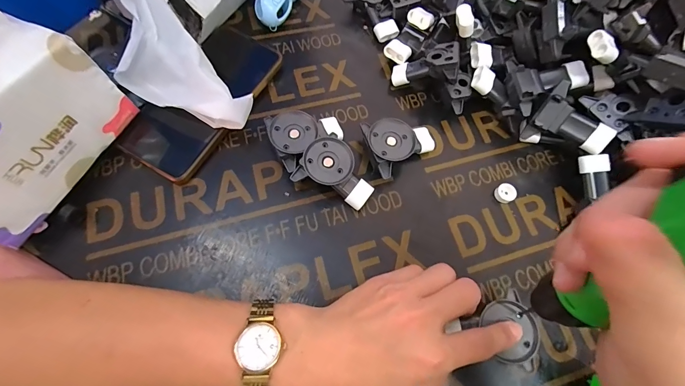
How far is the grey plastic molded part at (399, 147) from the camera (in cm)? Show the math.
Endpoints: (372, 163), (427, 128)
Physical size ≈ 6.0 cm
Size in the image = √((427 - 372)² + (163 - 128)²) = 65 px
Focal length ≈ 330 px
Distance = focal length · physical size / size in the image = 330 · 6.0 / 65 = 30.5 cm
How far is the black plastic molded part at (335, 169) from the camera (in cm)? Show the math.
Endpoints: (308, 146), (373, 192)
Physical size ≈ 7.0 cm
Size in the image = √((373 - 308)² + (192 - 146)²) = 80 px
Distance = focal length · physical size / size in the image = 330 · 7.0 / 80 = 28.9 cm
